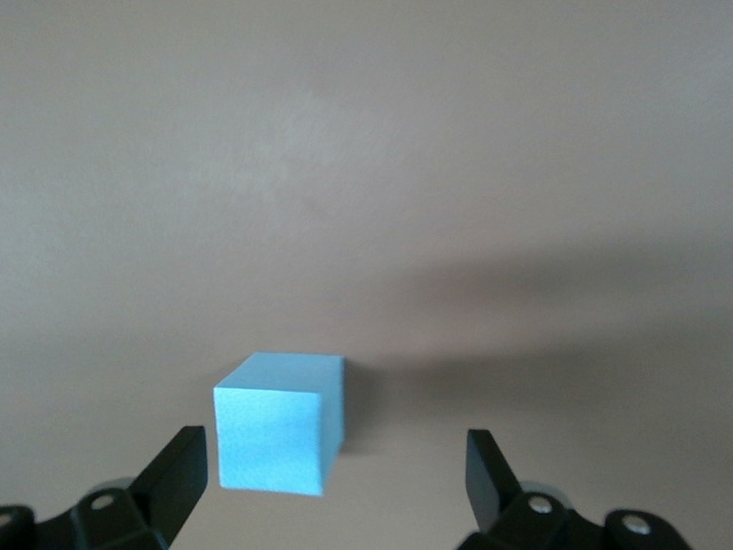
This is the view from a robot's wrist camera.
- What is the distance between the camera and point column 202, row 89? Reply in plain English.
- Its depth is about 27.8 centimeters.
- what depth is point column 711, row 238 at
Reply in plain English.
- It's 25.4 centimeters away.
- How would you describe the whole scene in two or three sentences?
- A light blue block sits on a plain greyish surface, with soft shadows stretching away to the right. Two black gripper fingers with round metal fasteners reach in from the bottom corners. The rest of the surface is empty.
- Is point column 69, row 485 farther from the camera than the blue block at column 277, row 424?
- Yep
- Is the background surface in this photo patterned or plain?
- Plain, with no pattern
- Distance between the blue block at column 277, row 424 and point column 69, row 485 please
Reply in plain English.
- 22.6 centimeters
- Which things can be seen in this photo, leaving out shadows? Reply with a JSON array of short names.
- ["blue block", "left black gripper finger", "right black gripper finger", "grey surface"]
